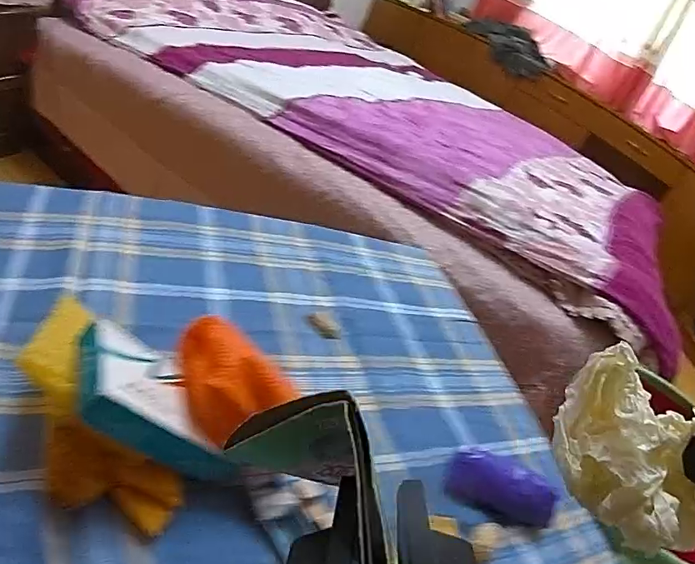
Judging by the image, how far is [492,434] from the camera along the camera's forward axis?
1.141ft

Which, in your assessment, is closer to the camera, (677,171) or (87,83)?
(87,83)

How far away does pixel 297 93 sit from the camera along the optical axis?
44.48 inches

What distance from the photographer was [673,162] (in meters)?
2.528

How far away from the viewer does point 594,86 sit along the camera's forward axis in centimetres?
294.4

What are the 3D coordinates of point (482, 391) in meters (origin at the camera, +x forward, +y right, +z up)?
(0.388, 0.107, -0.085)

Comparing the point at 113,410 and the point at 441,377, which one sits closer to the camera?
the point at 113,410

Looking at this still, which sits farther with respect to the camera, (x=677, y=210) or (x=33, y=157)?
(x=677, y=210)

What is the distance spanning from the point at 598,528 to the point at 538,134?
6.649 feet

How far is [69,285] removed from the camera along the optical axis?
31.3 centimetres

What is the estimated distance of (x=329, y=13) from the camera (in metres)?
2.606

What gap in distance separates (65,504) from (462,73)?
333.2cm

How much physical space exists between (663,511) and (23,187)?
0.488 meters

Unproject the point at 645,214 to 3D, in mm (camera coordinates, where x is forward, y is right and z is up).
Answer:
(1581, 1034, 273)

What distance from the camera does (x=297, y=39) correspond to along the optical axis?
5.993 ft

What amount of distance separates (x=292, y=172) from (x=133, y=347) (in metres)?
0.753

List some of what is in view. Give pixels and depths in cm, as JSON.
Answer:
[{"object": "flat green packet", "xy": [312, 440], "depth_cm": 11.6}, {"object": "crumpled cream wrapper", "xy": [628, 456], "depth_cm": 13.6}]

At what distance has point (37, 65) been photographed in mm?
1286
